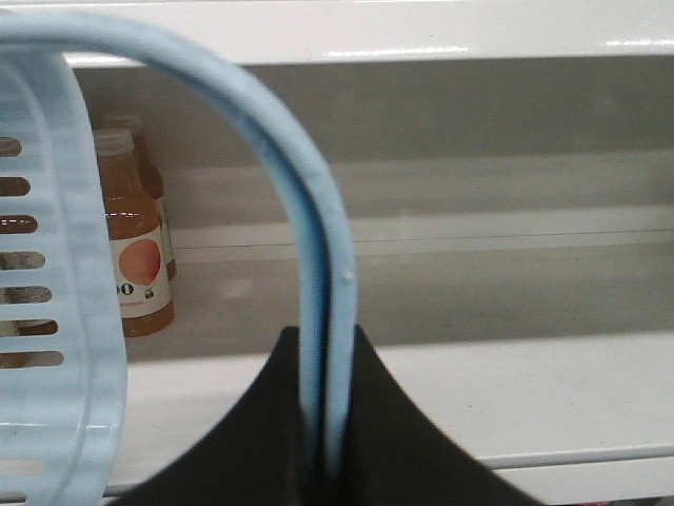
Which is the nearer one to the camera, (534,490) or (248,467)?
(248,467)

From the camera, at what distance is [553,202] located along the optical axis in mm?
626

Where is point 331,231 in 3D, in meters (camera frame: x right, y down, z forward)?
(0.001, 0.000, 0.088)

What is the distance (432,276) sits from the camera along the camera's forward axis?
57.8 centimetres

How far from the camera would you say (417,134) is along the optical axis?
1.905 feet

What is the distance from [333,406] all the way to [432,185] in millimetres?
542

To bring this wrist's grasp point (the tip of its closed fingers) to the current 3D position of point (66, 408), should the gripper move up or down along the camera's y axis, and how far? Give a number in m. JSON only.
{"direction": "down", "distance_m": 0.051}

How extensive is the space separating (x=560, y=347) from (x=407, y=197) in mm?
233

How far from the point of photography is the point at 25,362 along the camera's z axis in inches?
9.95

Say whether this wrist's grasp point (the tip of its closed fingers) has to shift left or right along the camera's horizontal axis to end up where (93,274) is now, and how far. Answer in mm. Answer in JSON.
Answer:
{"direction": "left", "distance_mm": 93}

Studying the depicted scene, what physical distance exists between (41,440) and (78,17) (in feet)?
0.686

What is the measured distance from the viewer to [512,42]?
21.7 cm

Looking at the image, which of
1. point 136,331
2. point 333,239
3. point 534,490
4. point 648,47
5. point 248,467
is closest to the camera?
point 248,467

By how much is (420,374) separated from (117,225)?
311mm

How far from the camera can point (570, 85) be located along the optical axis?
1.873 feet

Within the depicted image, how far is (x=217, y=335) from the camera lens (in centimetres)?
50.2

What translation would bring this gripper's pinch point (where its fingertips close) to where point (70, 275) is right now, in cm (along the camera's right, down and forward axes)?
(-10.7, -1.2, 9.8)

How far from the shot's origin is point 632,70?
1.855 ft

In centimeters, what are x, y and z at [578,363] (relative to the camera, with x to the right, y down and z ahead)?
(21.3, 11.0, 44.2)

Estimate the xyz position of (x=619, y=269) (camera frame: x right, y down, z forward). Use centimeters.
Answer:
(33.3, 4.2, 59.5)

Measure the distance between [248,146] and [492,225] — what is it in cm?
30.7

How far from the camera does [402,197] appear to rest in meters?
0.611

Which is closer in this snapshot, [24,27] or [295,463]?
[295,463]

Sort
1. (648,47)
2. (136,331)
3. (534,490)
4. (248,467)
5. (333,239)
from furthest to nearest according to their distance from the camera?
(136,331) > (534,490) > (648,47) > (333,239) > (248,467)

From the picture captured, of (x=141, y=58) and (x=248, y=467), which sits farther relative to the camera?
(x=141, y=58)

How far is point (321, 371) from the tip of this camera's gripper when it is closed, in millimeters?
27

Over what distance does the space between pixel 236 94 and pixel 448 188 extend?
0.554m
